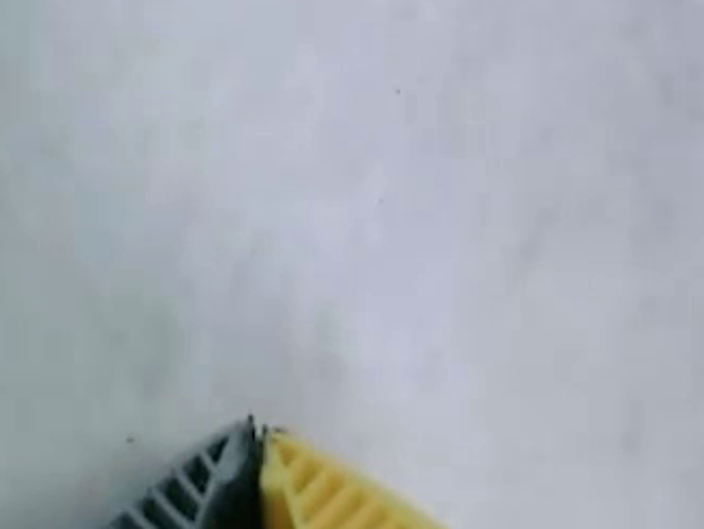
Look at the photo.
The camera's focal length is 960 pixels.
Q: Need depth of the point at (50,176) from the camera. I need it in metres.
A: 0.152m
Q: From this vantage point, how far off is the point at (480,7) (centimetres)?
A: 15.5cm
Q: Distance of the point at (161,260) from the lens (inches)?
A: 5.8in
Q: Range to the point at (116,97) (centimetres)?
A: 15.4cm
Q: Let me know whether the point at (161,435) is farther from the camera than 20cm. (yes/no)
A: no
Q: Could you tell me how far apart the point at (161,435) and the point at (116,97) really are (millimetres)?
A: 54mm
